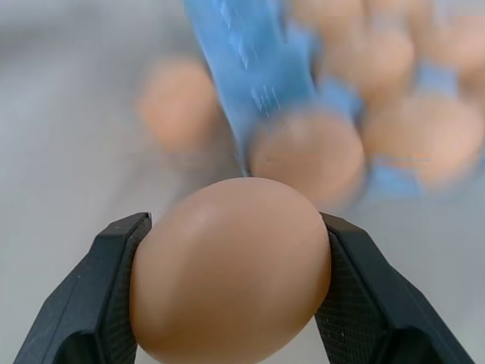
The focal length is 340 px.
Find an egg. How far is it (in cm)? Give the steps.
Location: (231, 271)
Opposite edges: (132, 275), (329, 275)
Span in pixels = 329 - 132 = 197 px
Physical span ≈ 4.4 cm
Distance = focal length × physical span / span in pixels = 340 × 4.4 / 197 = 7.6 cm
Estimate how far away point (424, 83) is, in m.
0.148
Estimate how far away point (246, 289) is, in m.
0.069
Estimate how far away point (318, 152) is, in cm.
12.2
